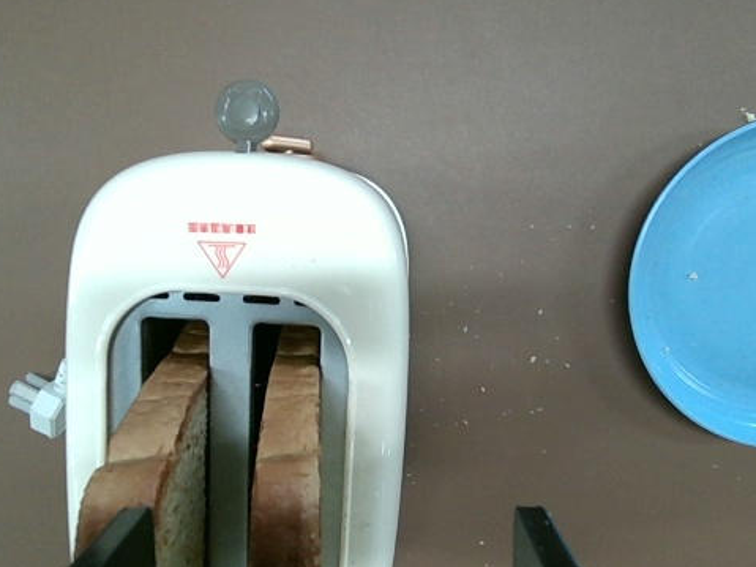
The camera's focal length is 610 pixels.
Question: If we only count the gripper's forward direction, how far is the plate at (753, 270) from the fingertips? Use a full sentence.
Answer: Only counting the approach direction, the plate is forward of the fingertip plane by 8.3 in.

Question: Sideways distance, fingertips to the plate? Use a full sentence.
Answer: To line the gripper up with the plate, it needs to move 9.4 in right.

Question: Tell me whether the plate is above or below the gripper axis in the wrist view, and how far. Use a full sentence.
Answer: The tool-frame vertical offset from the gripper line to the plate comes out to 2.2 in up.

